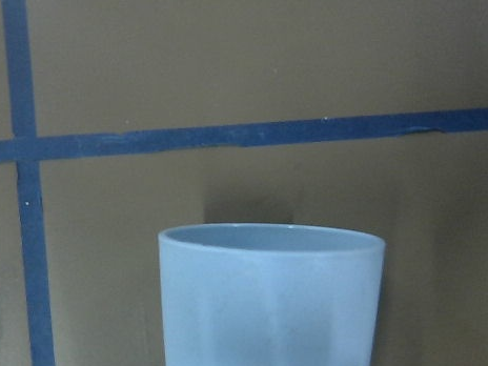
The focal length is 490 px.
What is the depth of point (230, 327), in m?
0.159
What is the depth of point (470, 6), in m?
0.217
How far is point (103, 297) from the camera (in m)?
0.214
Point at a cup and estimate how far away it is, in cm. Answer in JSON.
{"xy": [269, 304], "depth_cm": 15.7}
